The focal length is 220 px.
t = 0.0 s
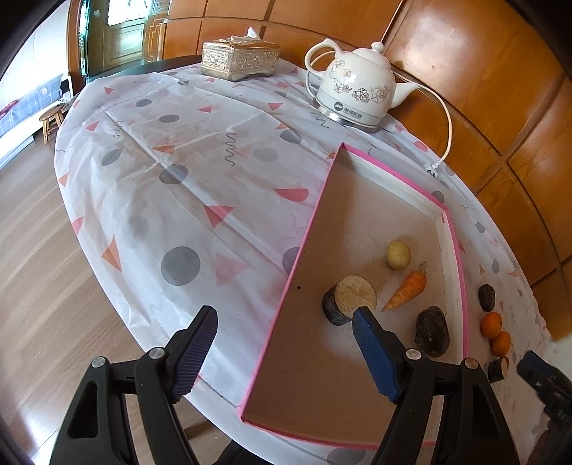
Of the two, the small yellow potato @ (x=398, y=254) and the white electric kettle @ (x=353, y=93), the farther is the white electric kettle.
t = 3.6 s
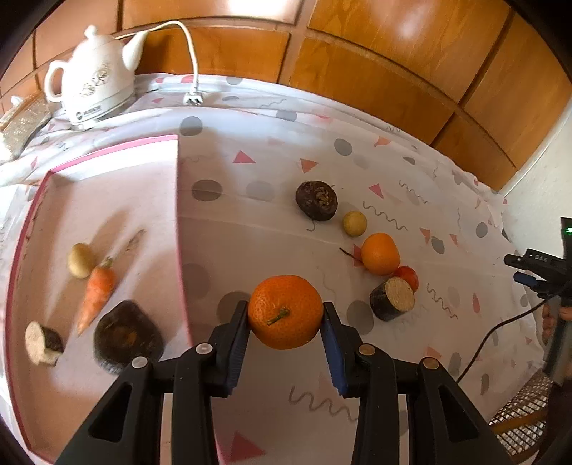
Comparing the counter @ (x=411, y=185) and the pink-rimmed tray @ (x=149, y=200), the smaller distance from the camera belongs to the pink-rimmed tray.
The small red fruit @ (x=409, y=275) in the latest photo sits nineteen centimetres from the camera.
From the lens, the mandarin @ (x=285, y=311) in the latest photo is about nine centimetres away.
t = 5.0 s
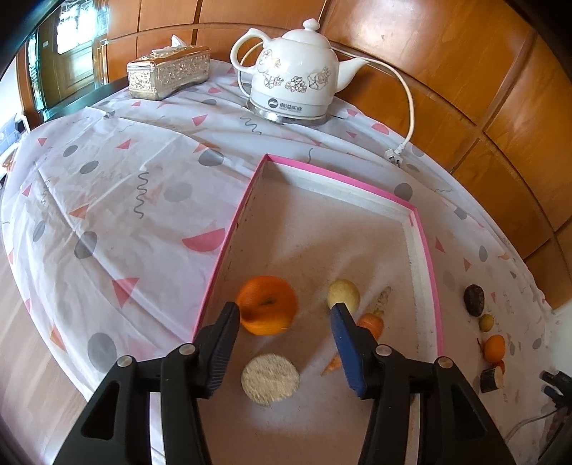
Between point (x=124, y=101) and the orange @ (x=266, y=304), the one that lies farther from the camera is point (x=124, y=101).
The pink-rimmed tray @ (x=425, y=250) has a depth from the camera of nineteen centimetres.
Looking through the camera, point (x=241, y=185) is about twenty-two centimetres away.
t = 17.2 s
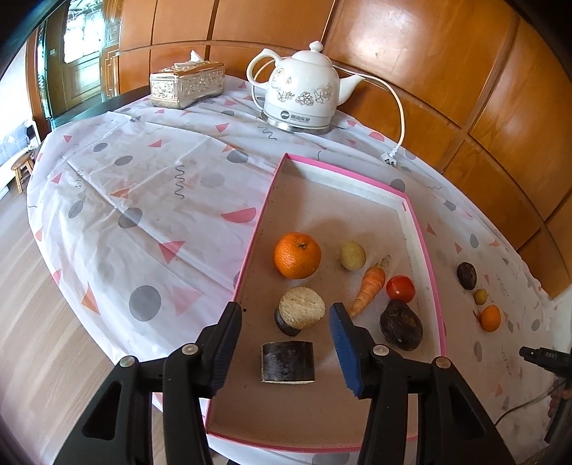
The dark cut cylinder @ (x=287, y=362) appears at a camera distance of twelve centimetres.
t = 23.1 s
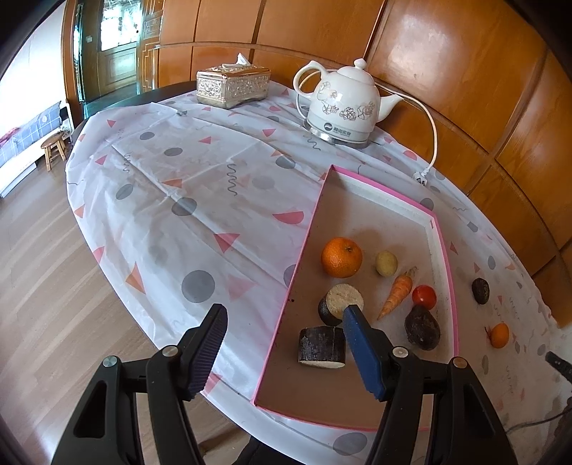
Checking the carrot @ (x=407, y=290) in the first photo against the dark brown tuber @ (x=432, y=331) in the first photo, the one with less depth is the dark brown tuber.
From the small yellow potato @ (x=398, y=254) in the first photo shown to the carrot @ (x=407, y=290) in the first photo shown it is four centimetres.
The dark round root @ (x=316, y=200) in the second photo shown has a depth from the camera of twenty-one centimetres.
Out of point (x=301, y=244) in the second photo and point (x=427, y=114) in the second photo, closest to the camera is point (x=301, y=244) in the second photo.
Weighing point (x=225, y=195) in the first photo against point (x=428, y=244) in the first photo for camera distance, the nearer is point (x=225, y=195) in the first photo.
